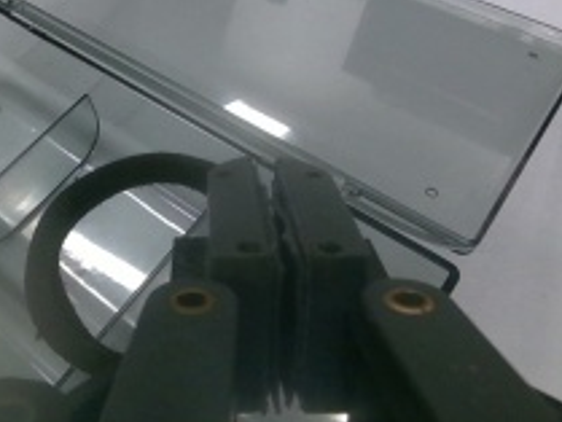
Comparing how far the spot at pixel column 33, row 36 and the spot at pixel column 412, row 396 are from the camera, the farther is the spot at pixel column 33, row 36.
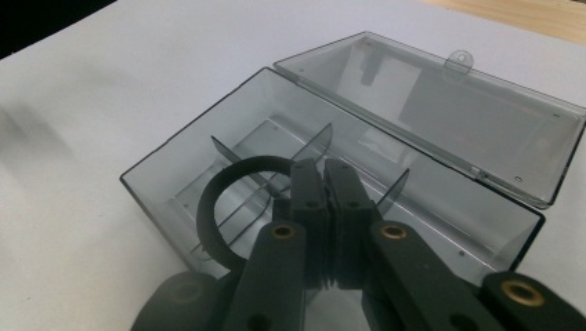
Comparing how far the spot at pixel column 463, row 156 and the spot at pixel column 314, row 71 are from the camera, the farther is the spot at pixel column 314, row 71.
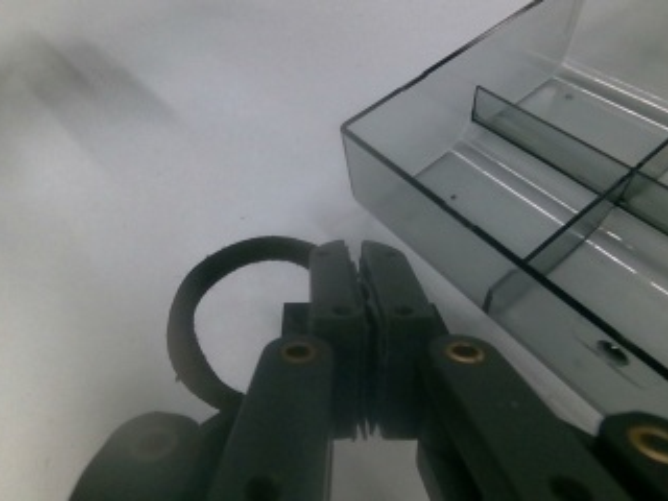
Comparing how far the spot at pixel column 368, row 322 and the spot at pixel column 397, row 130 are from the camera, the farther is the spot at pixel column 397, row 130.
